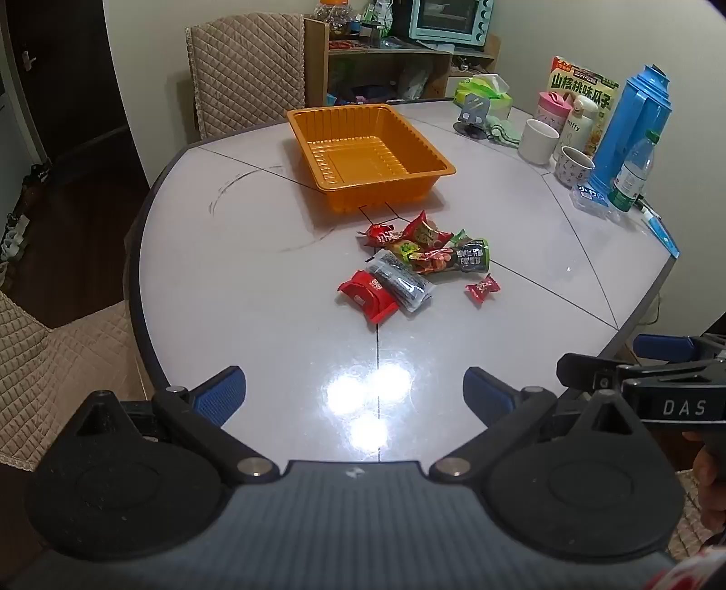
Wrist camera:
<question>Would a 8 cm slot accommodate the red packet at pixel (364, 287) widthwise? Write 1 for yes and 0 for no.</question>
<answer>1</answer>
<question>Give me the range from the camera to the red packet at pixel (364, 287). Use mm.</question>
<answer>382 mm.</answer>
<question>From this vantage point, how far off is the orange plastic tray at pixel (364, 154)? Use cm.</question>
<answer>60.5 cm.</answer>
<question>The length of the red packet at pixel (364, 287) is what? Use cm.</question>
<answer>6.1 cm.</answer>
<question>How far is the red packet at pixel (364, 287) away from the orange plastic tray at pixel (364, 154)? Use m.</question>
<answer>0.335 m.</answer>
